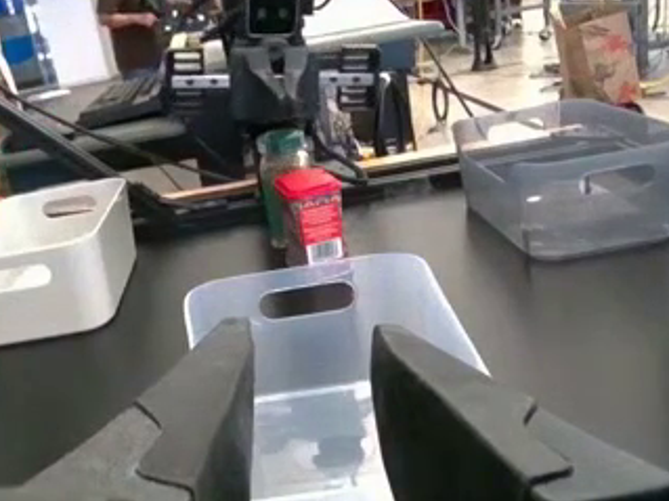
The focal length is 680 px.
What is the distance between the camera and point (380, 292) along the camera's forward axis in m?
0.409

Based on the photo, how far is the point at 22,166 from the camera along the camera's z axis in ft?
2.650

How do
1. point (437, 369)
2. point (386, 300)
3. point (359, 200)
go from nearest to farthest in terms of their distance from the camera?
point (437, 369), point (386, 300), point (359, 200)

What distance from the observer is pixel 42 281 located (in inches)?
20.61

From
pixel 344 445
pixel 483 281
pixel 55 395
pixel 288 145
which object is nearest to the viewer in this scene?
pixel 344 445

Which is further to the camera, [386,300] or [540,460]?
[386,300]

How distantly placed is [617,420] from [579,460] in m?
0.340

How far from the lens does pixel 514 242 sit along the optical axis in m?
0.593

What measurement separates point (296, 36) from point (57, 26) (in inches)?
143.75

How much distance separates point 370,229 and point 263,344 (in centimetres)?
28.6

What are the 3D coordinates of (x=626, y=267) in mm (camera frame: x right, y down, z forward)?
(213, 12, 534)

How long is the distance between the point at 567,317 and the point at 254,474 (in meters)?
0.238

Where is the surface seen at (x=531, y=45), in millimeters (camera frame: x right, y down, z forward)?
(1131, -1200, 4112)

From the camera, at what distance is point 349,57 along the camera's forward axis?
59.3cm

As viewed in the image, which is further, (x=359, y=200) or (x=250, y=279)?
(x=359, y=200)

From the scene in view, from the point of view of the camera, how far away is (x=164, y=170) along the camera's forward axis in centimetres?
100.7

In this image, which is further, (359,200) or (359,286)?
(359,200)

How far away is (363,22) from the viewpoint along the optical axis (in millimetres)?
1031

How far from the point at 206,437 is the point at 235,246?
631mm

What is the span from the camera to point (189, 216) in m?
0.774

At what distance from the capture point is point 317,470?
358mm

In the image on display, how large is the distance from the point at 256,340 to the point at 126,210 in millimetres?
290

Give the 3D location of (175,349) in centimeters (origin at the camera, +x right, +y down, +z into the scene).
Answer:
(-12.1, 7.4, 50.8)
